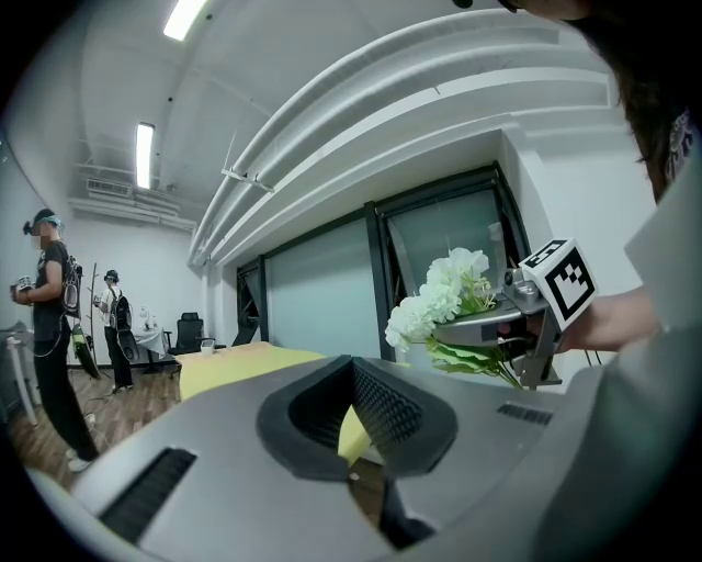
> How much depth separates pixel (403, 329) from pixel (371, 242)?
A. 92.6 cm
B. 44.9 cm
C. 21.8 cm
A
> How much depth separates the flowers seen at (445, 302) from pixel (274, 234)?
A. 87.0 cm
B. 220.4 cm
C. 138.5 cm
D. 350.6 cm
C
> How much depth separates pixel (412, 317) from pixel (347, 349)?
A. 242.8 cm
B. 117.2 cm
B
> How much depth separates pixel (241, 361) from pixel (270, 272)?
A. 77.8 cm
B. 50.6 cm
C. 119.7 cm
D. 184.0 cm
C
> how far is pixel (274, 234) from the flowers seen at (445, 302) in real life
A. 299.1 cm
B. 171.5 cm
B
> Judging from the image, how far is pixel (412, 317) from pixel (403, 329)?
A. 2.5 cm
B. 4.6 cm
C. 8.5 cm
A
